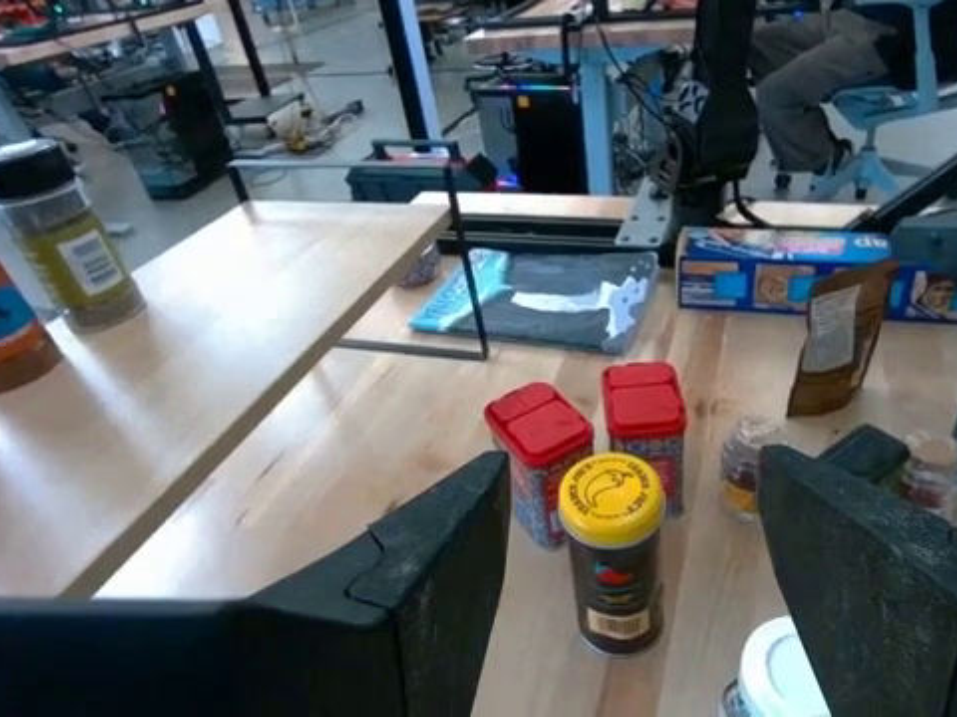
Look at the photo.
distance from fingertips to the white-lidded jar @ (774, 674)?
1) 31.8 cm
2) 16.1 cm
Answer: 2)
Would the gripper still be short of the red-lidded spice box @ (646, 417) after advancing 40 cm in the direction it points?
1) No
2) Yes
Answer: 1)
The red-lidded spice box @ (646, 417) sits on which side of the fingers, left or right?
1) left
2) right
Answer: 2)
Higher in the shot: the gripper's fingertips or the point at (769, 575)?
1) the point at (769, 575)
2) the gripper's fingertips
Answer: 2)
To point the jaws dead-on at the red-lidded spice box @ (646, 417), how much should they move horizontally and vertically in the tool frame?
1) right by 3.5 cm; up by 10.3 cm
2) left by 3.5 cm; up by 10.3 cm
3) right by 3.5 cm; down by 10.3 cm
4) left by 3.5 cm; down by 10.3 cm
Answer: 3)
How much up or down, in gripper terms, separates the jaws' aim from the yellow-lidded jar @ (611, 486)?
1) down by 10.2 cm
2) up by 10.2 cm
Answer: 1)
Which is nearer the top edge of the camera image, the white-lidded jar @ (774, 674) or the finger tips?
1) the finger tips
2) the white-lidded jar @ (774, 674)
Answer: 1)
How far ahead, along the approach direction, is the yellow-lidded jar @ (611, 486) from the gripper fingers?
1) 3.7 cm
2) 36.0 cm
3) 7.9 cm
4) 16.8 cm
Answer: 4)
